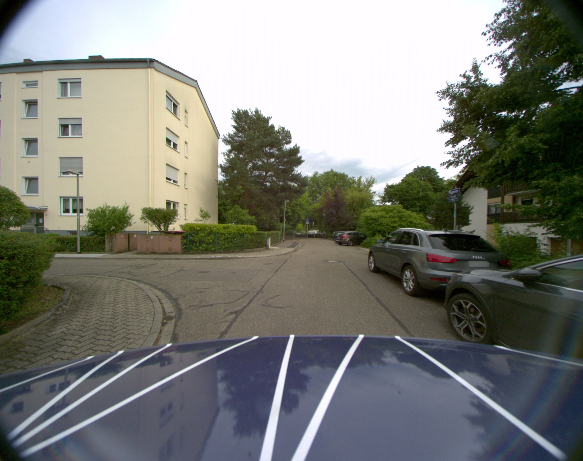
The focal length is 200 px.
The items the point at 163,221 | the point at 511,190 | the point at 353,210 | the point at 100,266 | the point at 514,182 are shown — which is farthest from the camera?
the point at 353,210

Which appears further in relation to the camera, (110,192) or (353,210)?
(353,210)

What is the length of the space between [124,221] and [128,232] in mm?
2312

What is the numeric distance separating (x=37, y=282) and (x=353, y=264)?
943 cm

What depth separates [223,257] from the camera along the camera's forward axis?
36.8ft

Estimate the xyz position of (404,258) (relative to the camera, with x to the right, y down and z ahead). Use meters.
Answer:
(2.70, 0.61, 4.96)

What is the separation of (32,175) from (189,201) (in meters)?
10.2

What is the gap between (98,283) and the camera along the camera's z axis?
6.00 metres

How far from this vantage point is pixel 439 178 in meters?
41.0

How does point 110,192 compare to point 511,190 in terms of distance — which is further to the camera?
point 110,192

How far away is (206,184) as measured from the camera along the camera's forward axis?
22021mm

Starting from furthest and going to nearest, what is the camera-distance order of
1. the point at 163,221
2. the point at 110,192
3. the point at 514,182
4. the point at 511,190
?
1. the point at 110,192
2. the point at 163,221
3. the point at 511,190
4. the point at 514,182

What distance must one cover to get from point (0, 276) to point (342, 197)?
35900 millimetres

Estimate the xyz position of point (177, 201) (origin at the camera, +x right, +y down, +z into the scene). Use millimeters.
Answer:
(-9565, -2624, 17003)

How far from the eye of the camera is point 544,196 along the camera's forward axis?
17.0 ft

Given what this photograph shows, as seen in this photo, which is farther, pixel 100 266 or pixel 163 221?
pixel 163 221

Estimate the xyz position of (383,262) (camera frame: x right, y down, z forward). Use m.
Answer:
(2.79, 0.91, 6.31)

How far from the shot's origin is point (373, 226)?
62.8 feet

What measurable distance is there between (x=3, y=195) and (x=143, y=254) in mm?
6794

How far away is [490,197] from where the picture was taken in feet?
72.4

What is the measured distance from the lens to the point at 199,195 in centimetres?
2068

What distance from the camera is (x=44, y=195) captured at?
14600mm

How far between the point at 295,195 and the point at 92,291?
21.5 m
